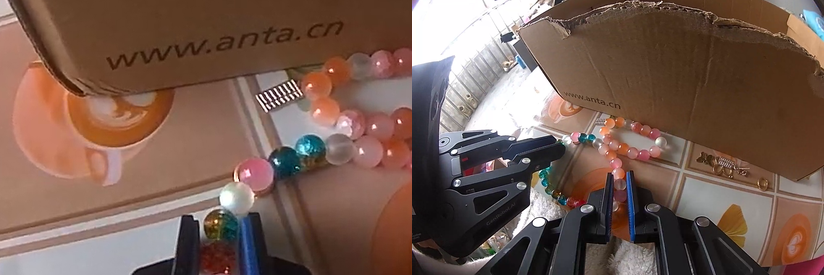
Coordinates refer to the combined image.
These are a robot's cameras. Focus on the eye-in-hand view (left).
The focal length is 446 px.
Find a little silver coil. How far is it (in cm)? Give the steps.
Location: (279, 96)
Endpoints: (258, 105), (300, 86)
Size in the image = sqrt((300 - 258)**2 + (105 - 86)**2) = 46 px
Physical size ~ 1.6 cm
Distance = focal length * physical size / size in the image = 446 * 1.6 / 46 = 15.5 cm
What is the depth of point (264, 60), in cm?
14.7
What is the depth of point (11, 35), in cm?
16.9
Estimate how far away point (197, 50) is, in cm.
13.6
